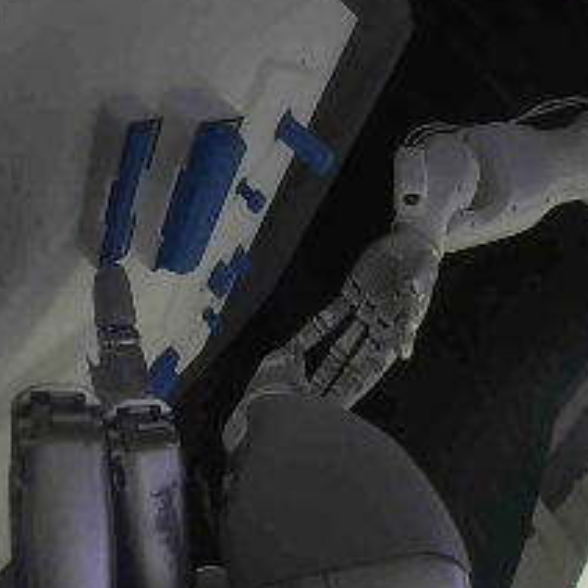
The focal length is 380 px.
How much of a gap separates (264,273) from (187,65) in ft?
1.679

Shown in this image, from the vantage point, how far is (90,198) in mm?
133

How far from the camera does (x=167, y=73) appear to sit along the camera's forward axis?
139 millimetres

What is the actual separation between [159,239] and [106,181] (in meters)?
0.042

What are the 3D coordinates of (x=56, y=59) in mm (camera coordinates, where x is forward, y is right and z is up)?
(87, -65, 58)

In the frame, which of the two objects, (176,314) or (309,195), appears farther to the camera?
(309,195)

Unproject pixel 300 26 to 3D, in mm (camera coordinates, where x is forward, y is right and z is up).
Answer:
(229, 11, 141)

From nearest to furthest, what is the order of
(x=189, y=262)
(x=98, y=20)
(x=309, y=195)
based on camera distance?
(x=98, y=20) → (x=189, y=262) → (x=309, y=195)

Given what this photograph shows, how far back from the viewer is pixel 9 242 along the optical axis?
0.102 metres

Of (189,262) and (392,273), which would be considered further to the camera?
(392,273)

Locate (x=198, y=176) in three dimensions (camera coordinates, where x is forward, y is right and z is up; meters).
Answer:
(0.158, -0.040, 0.042)

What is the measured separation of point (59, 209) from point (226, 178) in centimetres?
7.4

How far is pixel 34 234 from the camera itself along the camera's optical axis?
0.112 metres

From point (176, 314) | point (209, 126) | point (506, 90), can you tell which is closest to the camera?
point (209, 126)

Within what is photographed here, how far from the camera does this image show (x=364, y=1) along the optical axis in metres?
0.326

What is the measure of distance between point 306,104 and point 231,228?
0.109 m

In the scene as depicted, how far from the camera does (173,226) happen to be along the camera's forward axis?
171 mm

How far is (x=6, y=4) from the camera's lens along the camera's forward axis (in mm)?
64

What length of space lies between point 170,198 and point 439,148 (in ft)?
1.195

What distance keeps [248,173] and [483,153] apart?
34.5cm

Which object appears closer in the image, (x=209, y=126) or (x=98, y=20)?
(x=98, y=20)

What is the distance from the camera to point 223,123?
0.163 metres

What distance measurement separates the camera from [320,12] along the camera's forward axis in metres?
0.245
